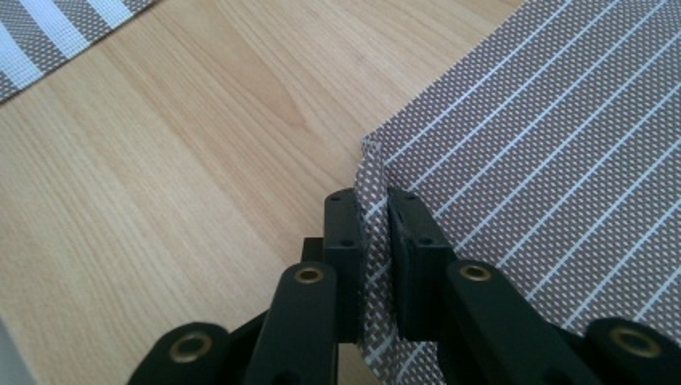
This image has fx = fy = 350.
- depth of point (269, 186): 5.1 inches.
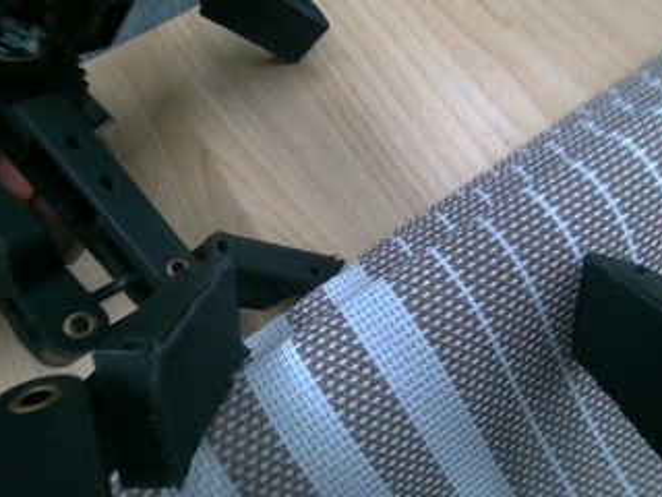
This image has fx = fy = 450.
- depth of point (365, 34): 7.4 inches.
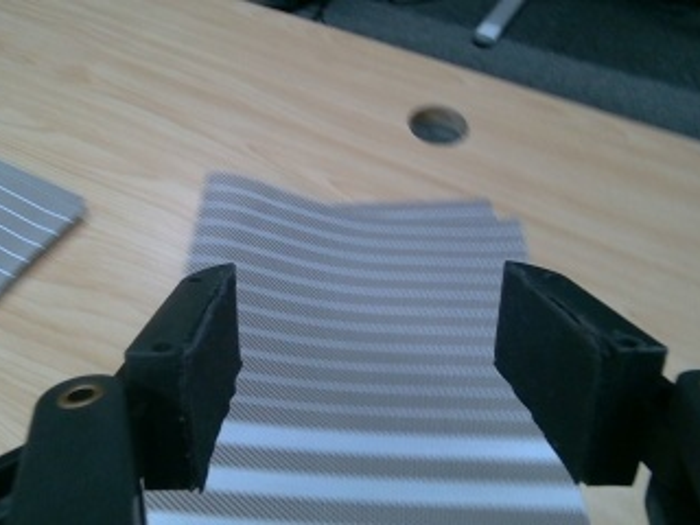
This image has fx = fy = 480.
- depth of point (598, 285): 12.6 inches.
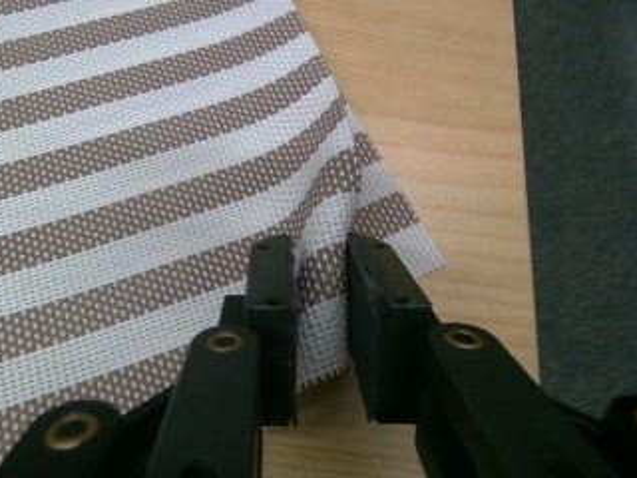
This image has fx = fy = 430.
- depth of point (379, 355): 2.9 inches.
